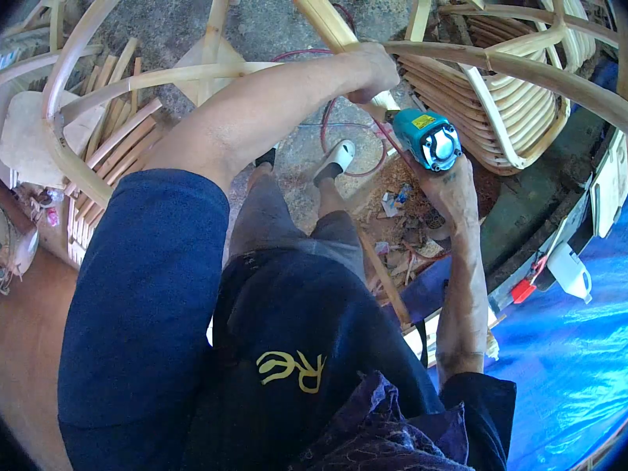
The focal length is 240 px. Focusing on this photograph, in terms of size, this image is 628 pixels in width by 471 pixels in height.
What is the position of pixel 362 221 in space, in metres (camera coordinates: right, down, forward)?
(0.286, -0.084, 1.424)

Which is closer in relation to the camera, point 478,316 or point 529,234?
point 478,316

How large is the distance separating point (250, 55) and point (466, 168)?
942 mm

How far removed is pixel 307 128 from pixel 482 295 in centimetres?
96.9

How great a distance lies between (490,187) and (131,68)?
1795 mm

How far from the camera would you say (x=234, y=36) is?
675mm

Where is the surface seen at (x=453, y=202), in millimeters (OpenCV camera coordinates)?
(183, -41, 277)

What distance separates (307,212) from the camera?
4.339ft

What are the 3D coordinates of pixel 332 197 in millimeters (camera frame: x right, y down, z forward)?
(71, -147, 935)

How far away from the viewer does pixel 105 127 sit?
2.227ft

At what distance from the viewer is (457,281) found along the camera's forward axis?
29.7 centimetres

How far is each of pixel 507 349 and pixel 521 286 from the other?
26.24 inches

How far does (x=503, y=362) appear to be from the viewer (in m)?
1.035

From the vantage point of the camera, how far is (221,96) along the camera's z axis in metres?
0.172

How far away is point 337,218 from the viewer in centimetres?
83.7

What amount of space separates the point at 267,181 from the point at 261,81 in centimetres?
48.7

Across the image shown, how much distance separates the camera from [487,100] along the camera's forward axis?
0.526 m

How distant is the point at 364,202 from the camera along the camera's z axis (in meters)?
1.344

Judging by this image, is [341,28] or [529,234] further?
[529,234]

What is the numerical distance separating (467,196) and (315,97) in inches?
8.94
